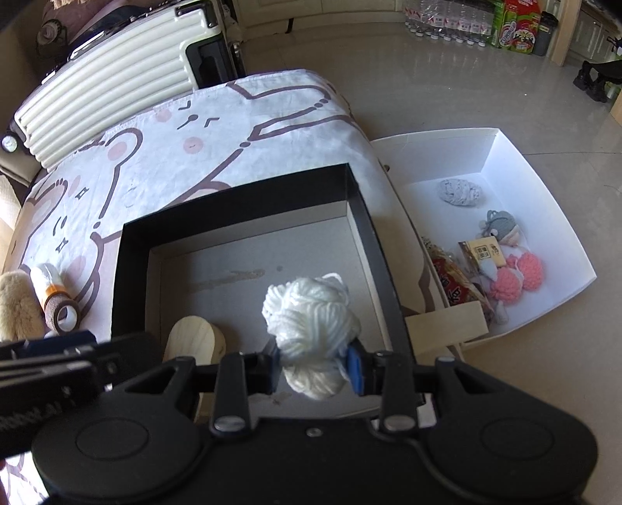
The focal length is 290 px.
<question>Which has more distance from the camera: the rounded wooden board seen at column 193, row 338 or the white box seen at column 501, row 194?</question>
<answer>I'd go with the white box.</answer>
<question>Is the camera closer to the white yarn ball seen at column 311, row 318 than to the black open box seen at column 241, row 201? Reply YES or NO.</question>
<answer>YES</answer>
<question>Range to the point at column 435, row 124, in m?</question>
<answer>Roughly 0.583 m.</answer>
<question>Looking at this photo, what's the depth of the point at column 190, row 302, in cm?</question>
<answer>24.4 cm from the camera.</answer>
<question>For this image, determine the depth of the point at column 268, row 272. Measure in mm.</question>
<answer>The camera is 251 mm from the point at column 268, row 272.</answer>
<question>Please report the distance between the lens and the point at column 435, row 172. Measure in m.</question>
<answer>0.472 m.</answer>
